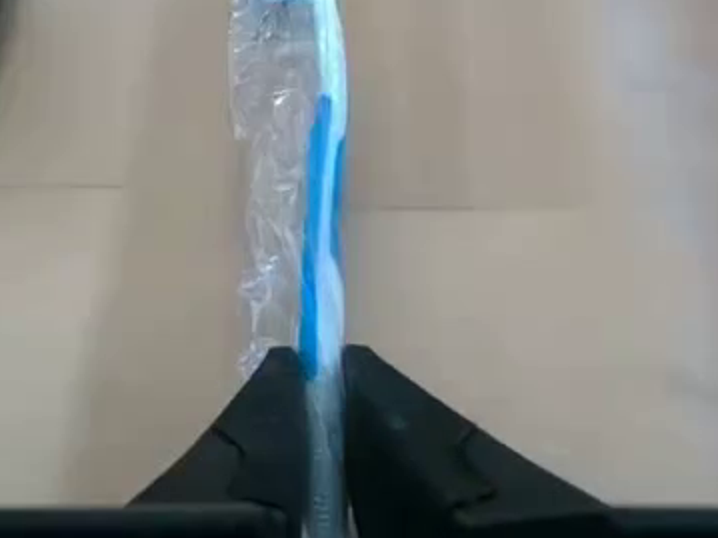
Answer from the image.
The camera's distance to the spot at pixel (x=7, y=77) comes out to 151 mm.
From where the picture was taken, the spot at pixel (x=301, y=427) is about 75 mm away.
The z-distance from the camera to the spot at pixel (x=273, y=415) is 77 mm.
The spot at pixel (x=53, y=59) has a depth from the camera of 153 mm.
